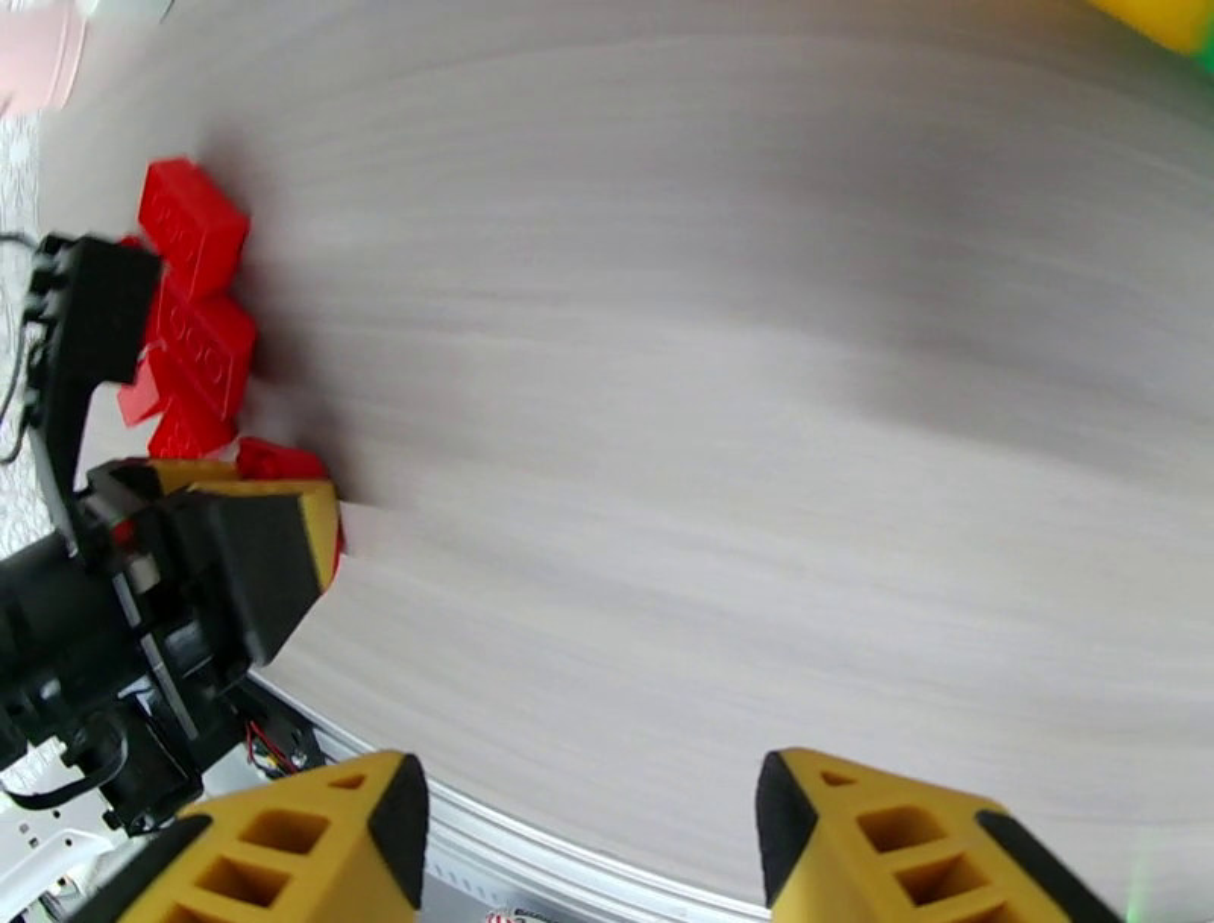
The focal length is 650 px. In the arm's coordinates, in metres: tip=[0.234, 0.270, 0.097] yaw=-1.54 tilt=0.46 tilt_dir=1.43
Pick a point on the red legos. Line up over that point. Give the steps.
Red legos: pixel (190, 304)
Going straight down, the gripper lands at: (761, 540)
Error right in the image: about -0.210 m
Error up in the image: about 0.062 m
Image right, in the arm's axes = (cos(yaw), sin(yaw)) = (cos(-1.54), sin(-1.54)) = (0.031, -1.000)
Image up, in the arm's axes = (-sin(yaw), cos(yaw)) = (1.000, 0.031)
Move = error right * image right + error up * image up = -0.210 * (0.031, -1.000) + 0.062 * (1.000, 0.031) = (0.055, 0.212) m
New position = tip + move = (0.234, 0.270) + (0.055, 0.212) = (0.289, 0.482) m
Length of the move = sqrt(0.055^2 + 0.212^2) = 0.219 m
Lined up before moving (within 0.02 m)? 0.219 >= 0.02, so no
